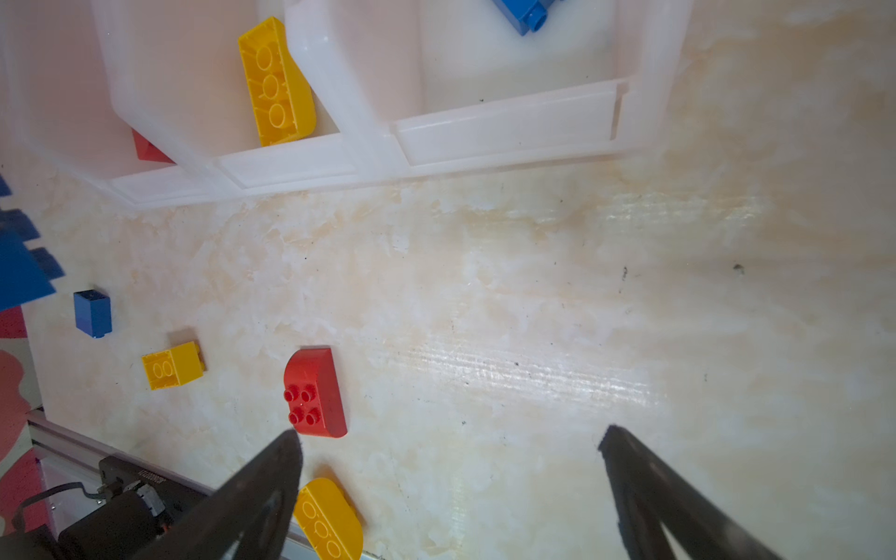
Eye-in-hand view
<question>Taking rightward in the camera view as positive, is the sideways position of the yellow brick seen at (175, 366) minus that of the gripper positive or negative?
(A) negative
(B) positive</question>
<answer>(A)</answer>
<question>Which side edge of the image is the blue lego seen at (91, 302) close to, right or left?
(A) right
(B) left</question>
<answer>(B)</answer>
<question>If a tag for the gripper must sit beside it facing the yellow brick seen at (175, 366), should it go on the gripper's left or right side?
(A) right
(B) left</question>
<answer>(B)</answer>
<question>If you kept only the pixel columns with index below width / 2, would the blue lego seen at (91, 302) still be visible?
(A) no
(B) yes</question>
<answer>(B)</answer>
